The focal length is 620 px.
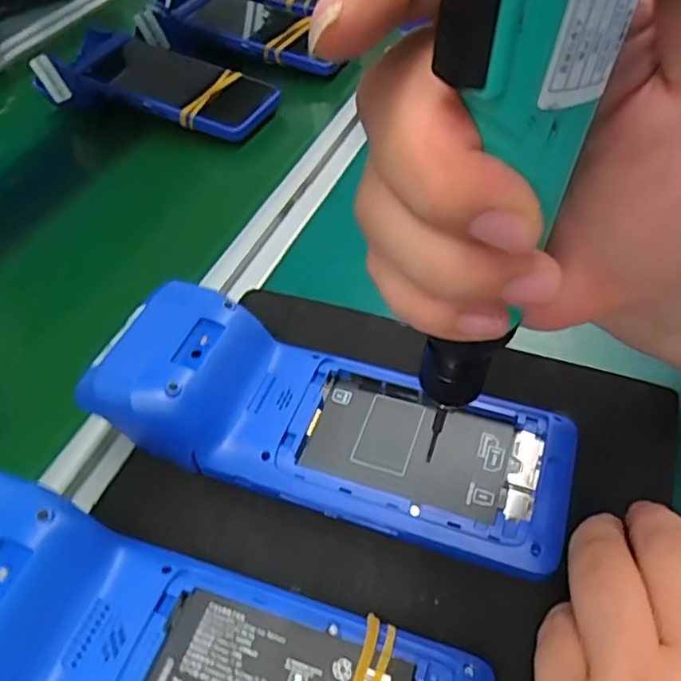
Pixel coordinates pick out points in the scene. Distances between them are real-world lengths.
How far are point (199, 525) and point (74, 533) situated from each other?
2.38 inches

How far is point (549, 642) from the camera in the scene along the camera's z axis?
200 mm

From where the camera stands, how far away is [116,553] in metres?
0.252

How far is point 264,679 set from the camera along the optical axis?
22.0cm

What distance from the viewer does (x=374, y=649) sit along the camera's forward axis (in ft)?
0.740

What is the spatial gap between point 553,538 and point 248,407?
0.476 ft

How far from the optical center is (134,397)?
275mm

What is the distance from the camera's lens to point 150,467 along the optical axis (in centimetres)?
30.9

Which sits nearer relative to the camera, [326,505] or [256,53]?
[326,505]

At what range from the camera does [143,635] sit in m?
0.231

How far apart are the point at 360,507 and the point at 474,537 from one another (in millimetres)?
49

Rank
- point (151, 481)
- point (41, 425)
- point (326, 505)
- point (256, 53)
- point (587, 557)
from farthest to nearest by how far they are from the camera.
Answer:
point (41, 425), point (256, 53), point (151, 481), point (326, 505), point (587, 557)

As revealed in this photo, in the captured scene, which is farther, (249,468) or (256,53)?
(256,53)

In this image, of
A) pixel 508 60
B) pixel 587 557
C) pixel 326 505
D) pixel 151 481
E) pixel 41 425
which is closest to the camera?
pixel 508 60

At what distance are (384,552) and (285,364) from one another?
10.3cm

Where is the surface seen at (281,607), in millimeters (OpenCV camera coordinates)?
(-23, 102, 239)

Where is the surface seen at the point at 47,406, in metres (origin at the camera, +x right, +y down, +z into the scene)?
(-0.348, 0.078, 0.738)

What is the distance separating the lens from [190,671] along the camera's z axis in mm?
223

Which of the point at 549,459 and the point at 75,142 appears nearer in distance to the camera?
the point at 549,459

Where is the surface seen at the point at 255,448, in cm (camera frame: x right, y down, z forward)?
(-3.9, 4.9, 28.4)

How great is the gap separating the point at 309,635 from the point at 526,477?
0.114 metres

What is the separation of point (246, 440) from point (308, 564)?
61mm

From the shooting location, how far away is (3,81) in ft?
2.349
